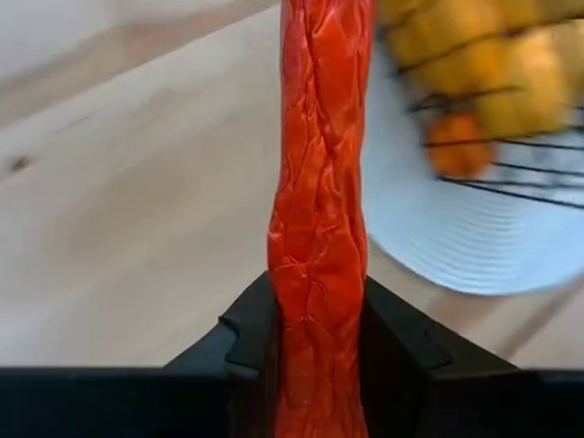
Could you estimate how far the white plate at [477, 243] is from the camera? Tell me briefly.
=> Roughly 29.4 centimeters from the viewpoint.
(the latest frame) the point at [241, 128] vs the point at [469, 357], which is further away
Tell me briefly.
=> the point at [241, 128]
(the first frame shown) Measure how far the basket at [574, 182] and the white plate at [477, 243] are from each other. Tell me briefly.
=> Best guess: 11.6 centimeters.
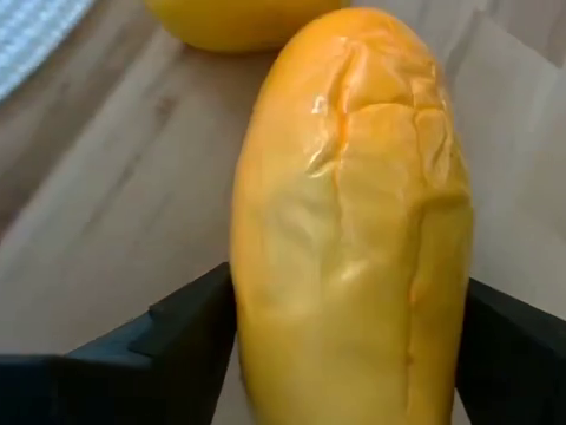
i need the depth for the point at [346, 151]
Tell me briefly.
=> Around 6.9 centimeters.
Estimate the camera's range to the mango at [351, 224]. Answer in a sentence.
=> That's 6.7 centimeters.
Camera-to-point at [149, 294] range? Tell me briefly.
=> Approximately 10.8 centimeters.
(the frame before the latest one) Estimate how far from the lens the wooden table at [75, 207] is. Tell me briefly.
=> Approximately 19.6 centimeters.
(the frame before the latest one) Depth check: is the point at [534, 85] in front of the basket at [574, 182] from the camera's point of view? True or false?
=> true
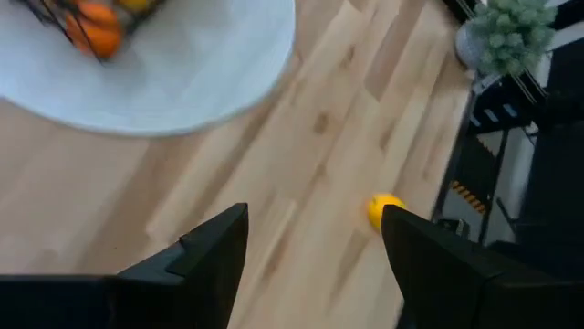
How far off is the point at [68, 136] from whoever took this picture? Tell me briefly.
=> Somewhere near 25.8 centimeters.
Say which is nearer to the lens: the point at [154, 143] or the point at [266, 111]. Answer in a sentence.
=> That would be the point at [154, 143].
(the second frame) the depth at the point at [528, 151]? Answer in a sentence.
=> The depth is 13.6 centimeters.
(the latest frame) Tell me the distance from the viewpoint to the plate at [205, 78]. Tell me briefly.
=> Looks like 32.3 centimeters.
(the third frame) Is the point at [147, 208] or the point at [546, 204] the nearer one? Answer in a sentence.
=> That would be the point at [147, 208].
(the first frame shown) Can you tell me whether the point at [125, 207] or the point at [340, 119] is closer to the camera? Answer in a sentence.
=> The point at [340, 119] is in front.
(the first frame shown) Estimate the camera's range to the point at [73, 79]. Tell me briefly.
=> 19.2 centimeters.
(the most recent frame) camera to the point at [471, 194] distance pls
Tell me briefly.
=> Approximately 188.9 centimeters.
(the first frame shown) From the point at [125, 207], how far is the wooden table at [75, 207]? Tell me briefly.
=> ~2.4 centimeters
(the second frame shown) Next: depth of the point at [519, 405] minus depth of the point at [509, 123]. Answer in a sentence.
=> My estimate is -7.0 centimeters.
